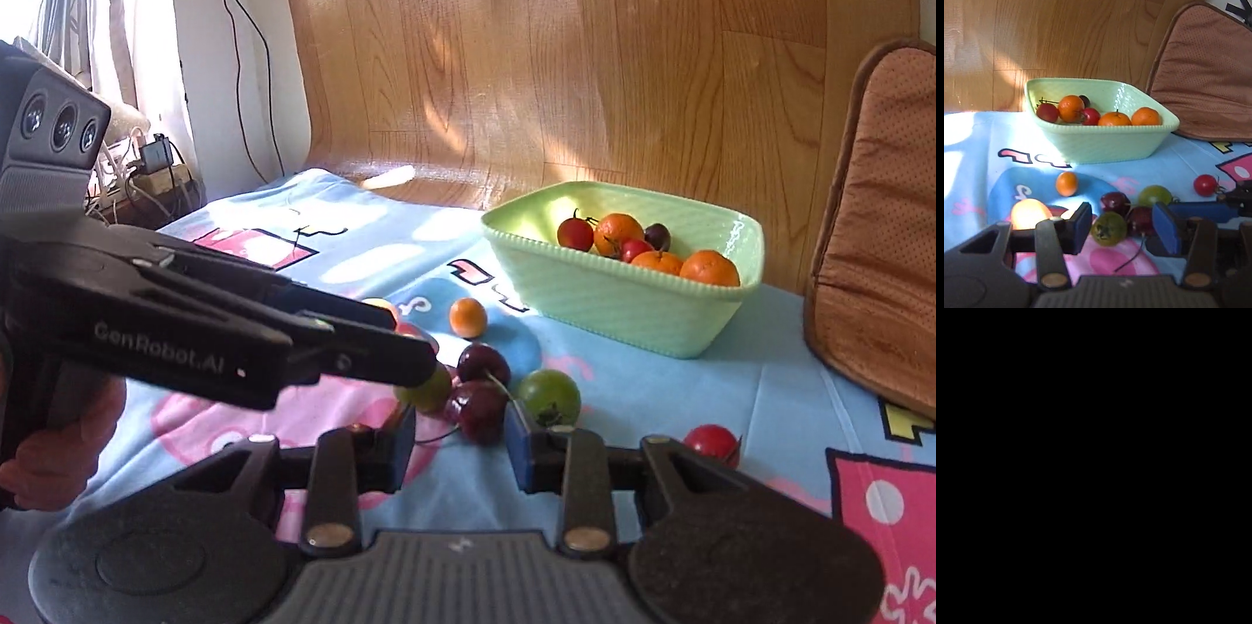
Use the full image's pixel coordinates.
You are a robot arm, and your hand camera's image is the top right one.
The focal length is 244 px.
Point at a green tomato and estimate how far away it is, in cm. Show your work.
Pixel: (1110, 229)
Edge pixels: (1097, 243), (1122, 217)
Size in the image = √((1122 - 1097)² + (243 - 217)²) = 36 px
Physical size ≈ 2.7 cm
Depth = focal length × physical size / size in the image = 244 × 2.7 / 36 = 18.3 cm
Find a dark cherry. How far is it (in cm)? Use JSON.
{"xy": [1140, 217], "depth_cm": 18.9}
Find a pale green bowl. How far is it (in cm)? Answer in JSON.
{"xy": [1101, 142], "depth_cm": 24.5}
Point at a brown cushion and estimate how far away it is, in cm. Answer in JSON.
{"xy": [1211, 74], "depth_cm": 49.4}
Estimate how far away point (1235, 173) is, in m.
0.319
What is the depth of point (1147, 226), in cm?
18.6
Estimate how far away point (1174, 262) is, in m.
0.180
